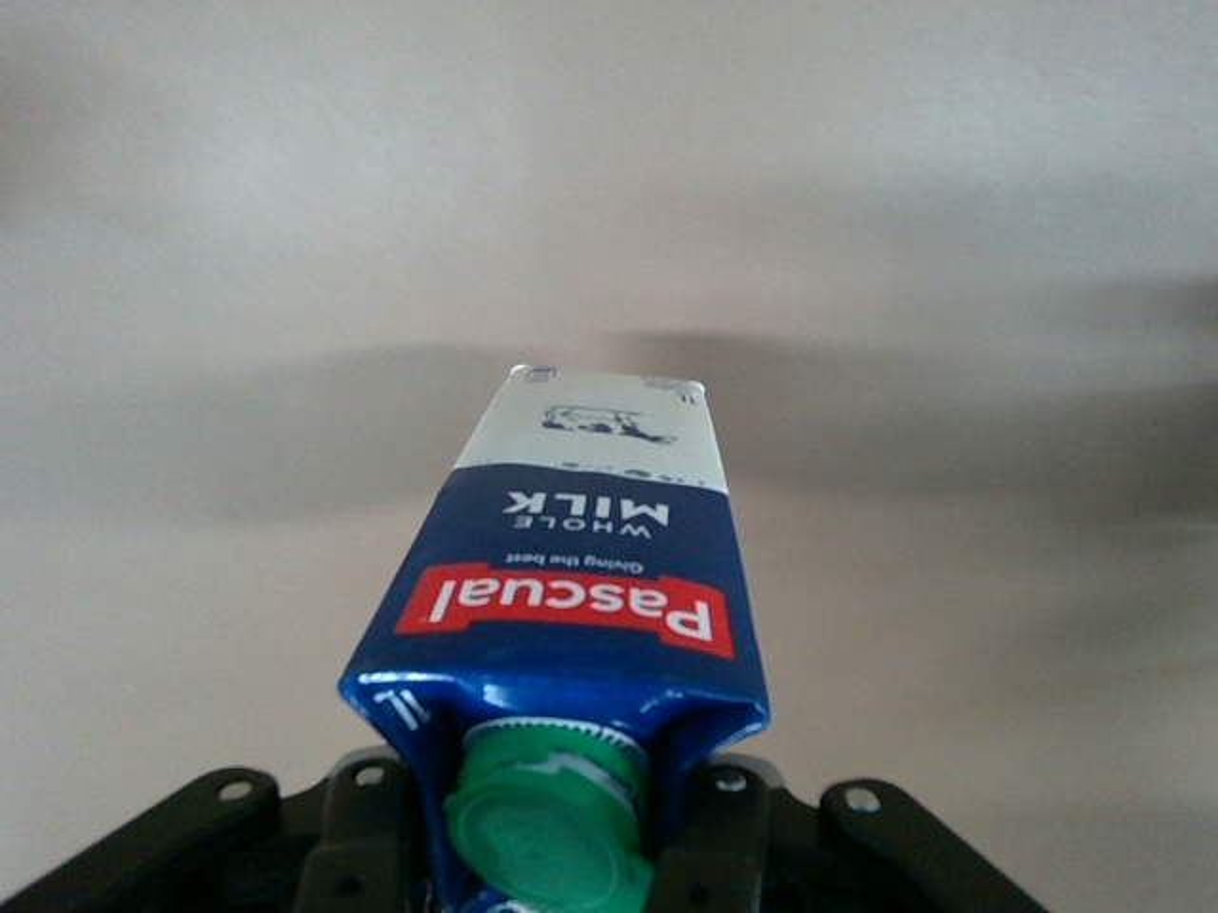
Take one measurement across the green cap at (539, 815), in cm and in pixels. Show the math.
Real size ≈ 2.9 cm
Edge pixels: (446, 815), (638, 815)
Size in pixels = 638 - 446 = 192 px
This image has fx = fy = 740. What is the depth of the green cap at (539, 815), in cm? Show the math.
Distance from the camera = focal length · real size / size in pixels = 740 · 2.9 / 192 = 11.2 cm
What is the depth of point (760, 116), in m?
0.358
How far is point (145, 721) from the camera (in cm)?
48.2
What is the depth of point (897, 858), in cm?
9.7
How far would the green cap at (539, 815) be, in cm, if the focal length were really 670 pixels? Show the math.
Distance from the camera = focal length · real size / size in pixels = 670 · 2.9 / 192 = 10.1 cm
